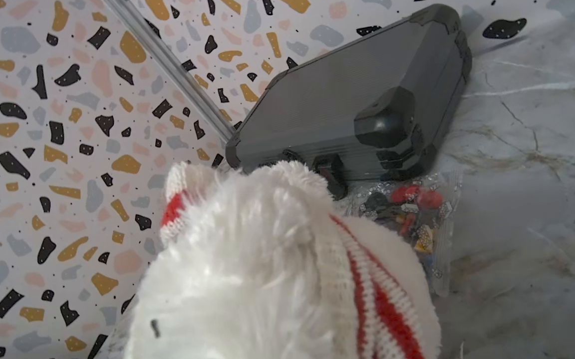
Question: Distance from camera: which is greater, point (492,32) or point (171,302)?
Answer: point (492,32)

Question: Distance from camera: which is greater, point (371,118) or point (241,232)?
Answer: point (371,118)

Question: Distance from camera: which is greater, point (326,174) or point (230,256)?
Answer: point (326,174)

